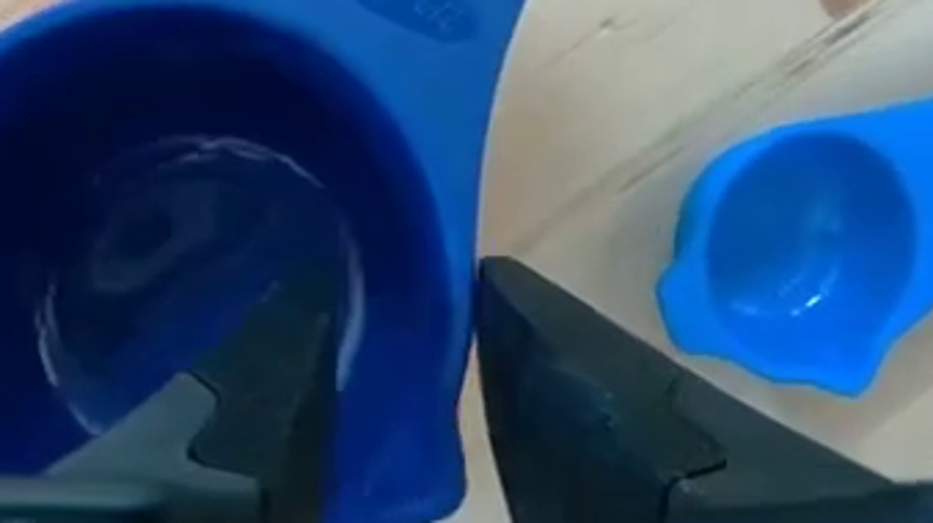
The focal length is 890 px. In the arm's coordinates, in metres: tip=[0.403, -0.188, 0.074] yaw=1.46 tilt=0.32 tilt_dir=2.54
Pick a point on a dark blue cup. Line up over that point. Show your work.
Dark blue cup: pixel (205, 133)
Going straight down, the gripper lands at: (386, 268)
Offset right in the picture ≈ -0.025 m
Offset up in the picture ≈ 0.019 m
Picture right, in the arm's axes = (cos(yaw), sin(yaw)) = (cos(1.46), sin(1.46)) = (0.111, 0.994)
Picture up, in the arm's axes = (-sin(yaw), cos(yaw)) = (-0.994, 0.111)
Move = offset right · picture right + offset up · picture up = -0.025 · (0.111, 0.994) + 0.019 · (-0.994, 0.111) = (-0.022, -0.023) m
Target = tip + move = (0.403, -0.188) + (-0.022, -0.023) = (0.381, -0.211) m
Distance to move = √((-0.022)² + (-0.023)²) = 0.032 m
Already lined up (within 0.02 m)? 0.032 ≥ 0.02, so no
